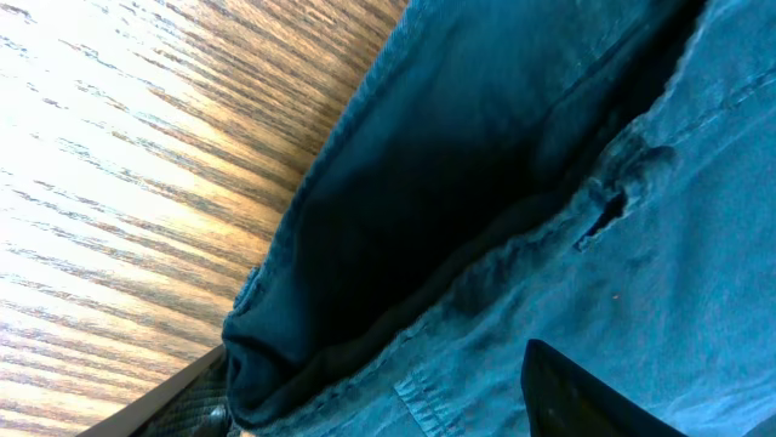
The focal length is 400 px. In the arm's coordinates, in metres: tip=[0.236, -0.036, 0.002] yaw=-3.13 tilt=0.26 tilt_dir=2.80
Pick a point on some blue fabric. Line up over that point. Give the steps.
Blue fabric: pixel (513, 214)
Spot straight below the gripper: (373, 320)
Gap right in the picture ≈ 0.022 m
Gap up in the picture ≈ 0.041 m
Picture right, in the arm's axes = (cos(yaw), sin(yaw)) = (cos(-3.13), sin(-3.13)) = (-1.000, -0.012)
Picture up, in the arm's axes = (-sin(yaw), cos(yaw)) = (0.012, -1.000)
Move = gap right × picture right + gap up × picture up = 0.022 × (-1.000, -0.012) + 0.041 × (0.012, -1.000) = (-0.022, -0.041) m
New position = tip + move = (0.236, -0.036) + (-0.022, -0.041) = (0.214, -0.077) m
Length of the move = √((-0.022)² + (-0.041)²) = 0.047 m
Already lined up (within 0.02 m)? 0.047 ≥ 0.02, so no
